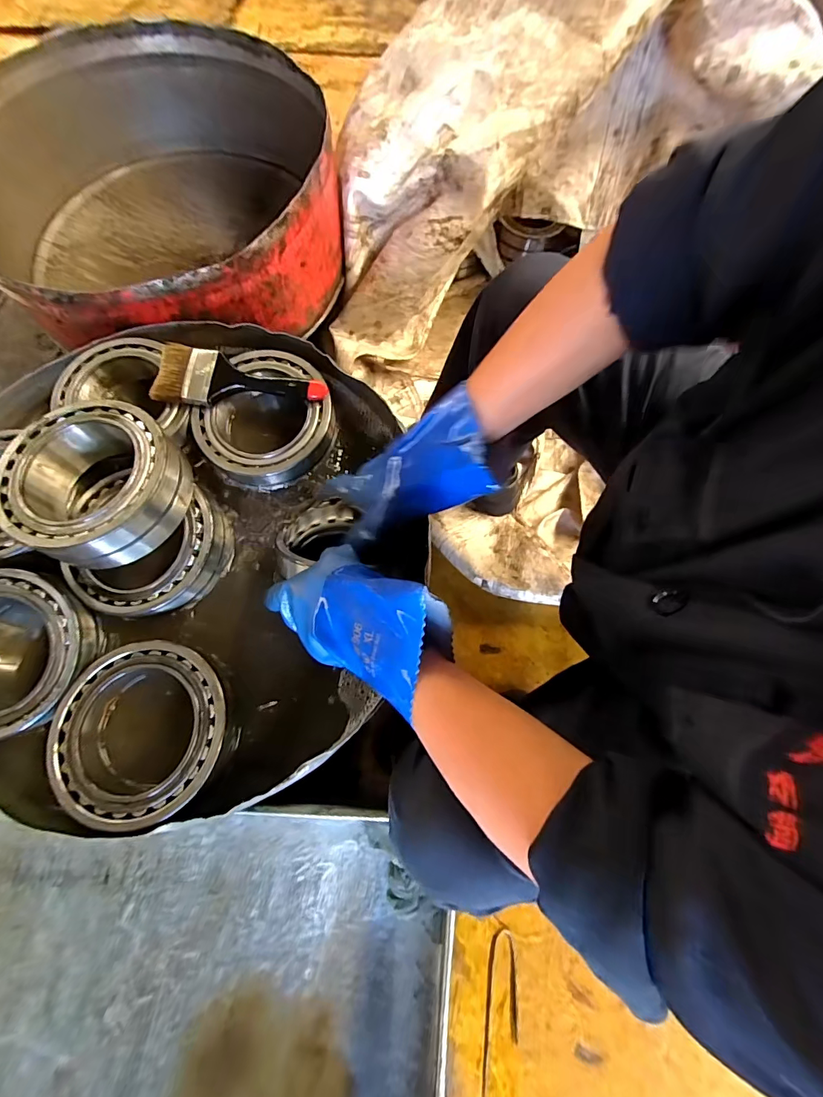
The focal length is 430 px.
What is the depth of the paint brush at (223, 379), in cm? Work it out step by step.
Edges: (158, 371), (325, 399)
Real size across the line of sight: about 20.1 cm
Size in the image = sqrt((325 - 158)^2 + (399 - 371)^2) = 169 px
Distance from the camera = focal length * real size / size in the image = 430 * 20.1 / 169 = 51.1 cm
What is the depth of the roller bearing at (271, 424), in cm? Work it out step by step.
Edges: (190, 422), (335, 423)
Real size across the line of sight: about 17.9 cm
Size in the image = sqrt((335 - 190)^2 + (423 - 422)^2) = 145 px
Distance from the camera = focal length * real size / size in the image = 430 * 17.9 / 145 = 53.1 cm
